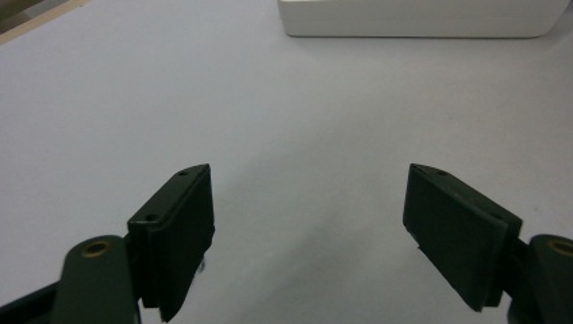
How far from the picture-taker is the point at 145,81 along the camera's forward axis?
23.0 cm

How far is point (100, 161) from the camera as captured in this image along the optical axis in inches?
7.62

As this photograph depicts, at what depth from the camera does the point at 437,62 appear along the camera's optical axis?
0.589 feet

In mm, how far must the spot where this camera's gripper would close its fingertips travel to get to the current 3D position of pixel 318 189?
39

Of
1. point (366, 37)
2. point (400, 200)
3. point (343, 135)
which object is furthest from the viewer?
point (366, 37)

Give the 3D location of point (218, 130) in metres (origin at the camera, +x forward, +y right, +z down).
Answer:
(0.188, -0.044, -0.020)

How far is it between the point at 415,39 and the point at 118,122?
8.46 inches

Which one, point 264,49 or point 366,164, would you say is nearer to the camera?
point 366,164

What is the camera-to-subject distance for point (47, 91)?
0.822ft

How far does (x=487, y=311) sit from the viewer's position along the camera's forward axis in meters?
0.094

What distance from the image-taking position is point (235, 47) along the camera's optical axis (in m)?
0.230

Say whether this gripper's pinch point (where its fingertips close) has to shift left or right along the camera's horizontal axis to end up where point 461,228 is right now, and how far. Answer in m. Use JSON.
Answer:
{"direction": "right", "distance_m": 0.035}

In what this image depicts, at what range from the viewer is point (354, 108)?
174 mm

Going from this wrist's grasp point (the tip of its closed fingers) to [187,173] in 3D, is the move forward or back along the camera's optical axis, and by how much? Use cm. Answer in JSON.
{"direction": "back", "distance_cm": 2.2}

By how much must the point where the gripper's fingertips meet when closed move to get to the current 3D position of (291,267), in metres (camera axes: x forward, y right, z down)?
(0.020, -0.008, 0.041)

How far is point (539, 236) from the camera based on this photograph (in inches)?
2.53

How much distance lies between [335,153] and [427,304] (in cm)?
8.2

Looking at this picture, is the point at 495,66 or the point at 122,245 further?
the point at 495,66

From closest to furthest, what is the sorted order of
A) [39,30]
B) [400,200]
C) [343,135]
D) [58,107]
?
[400,200] < [343,135] < [58,107] < [39,30]

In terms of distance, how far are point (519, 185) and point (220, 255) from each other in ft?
0.467

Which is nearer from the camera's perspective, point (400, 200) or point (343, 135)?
point (400, 200)

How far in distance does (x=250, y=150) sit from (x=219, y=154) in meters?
0.020

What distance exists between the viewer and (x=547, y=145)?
0.138 metres

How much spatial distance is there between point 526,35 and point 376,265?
0.542 ft

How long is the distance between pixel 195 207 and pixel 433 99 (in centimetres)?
14.5

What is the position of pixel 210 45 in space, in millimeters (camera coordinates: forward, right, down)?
(239, -63, -96)

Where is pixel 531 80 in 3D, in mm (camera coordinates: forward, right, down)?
(159, 134, -45)
